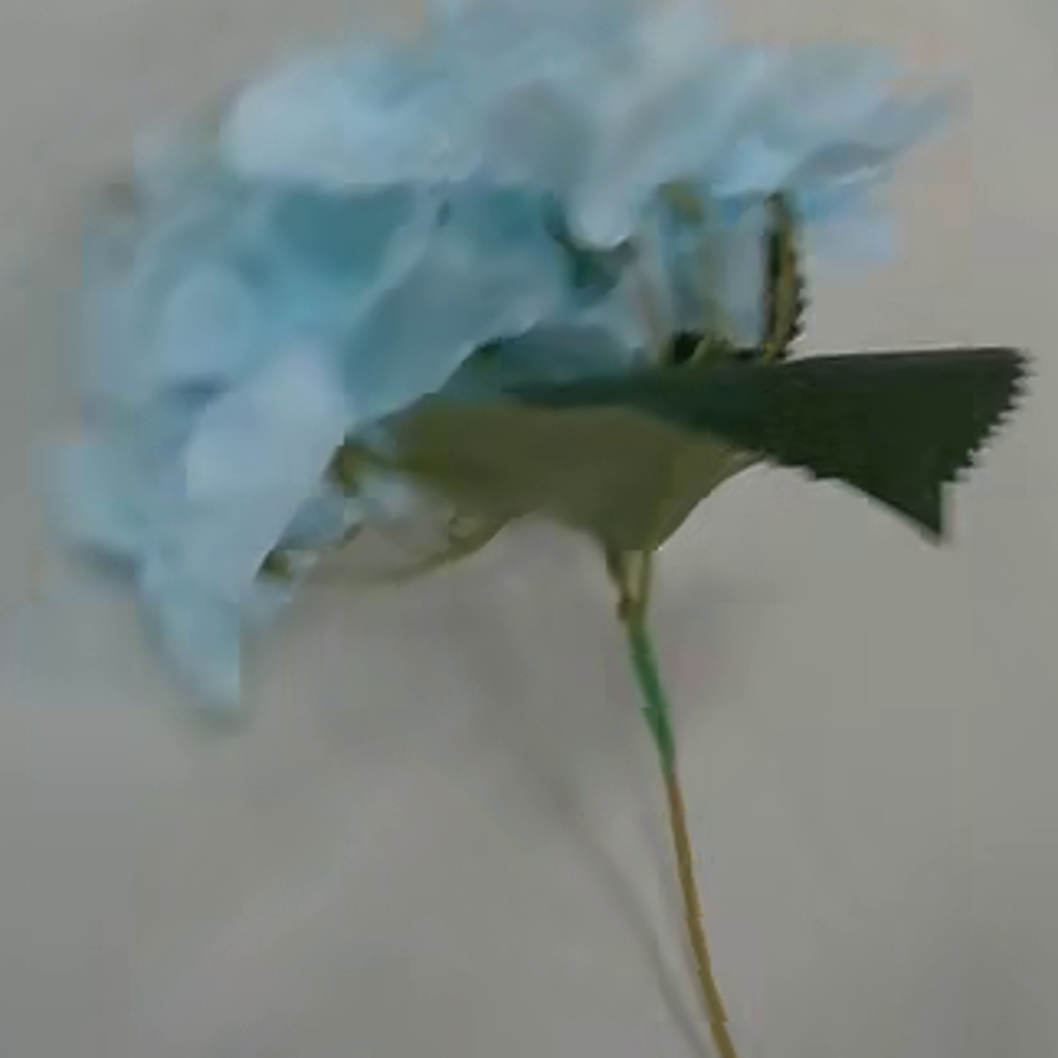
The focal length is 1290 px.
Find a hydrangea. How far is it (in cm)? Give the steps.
Pixel: (538, 175)
Edges: (64, 515), (738, 44)
Span in the image = sqrt((738 - 64)^2 + (515 - 44)^2) = 822 px
Actual span ≈ 13.0 cm
Distance = focal length * actual span / span in the image = 1290 * 13.0 / 822 = 20.4 cm
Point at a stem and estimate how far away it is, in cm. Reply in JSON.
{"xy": [630, 581], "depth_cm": 27.3}
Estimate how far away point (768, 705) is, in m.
0.312
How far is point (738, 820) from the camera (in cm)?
29.8
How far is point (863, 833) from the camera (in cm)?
33.1
